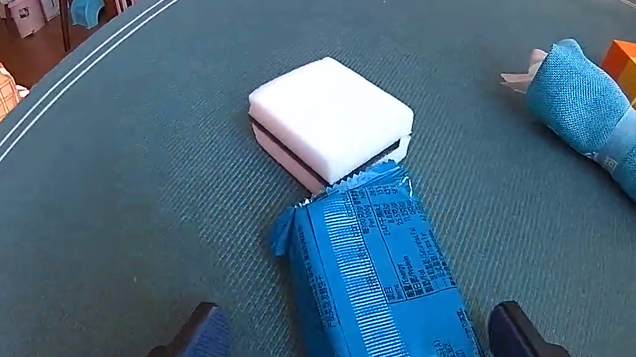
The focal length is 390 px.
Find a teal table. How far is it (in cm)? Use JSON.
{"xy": [108, 199], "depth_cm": 14.5}
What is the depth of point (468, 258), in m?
0.14
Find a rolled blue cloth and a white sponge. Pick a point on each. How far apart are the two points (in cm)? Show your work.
Rolled blue cloth: pixel (607, 132), depth ≈ 15.1 cm
White sponge: pixel (331, 122), depth ≈ 13.7 cm
Gap across the image ≈ 12.6 cm
Depth gap = 15.1 - 13.7 = 1.4 cm
Total distance = sqrt(gap across the image^2 + depth gap^2) = sqrt(12.6^2 + 1.4^2) = 12.7 cm
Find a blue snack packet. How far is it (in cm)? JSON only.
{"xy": [383, 336], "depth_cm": 9.9}
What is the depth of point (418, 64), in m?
0.21
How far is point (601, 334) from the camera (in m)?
0.12
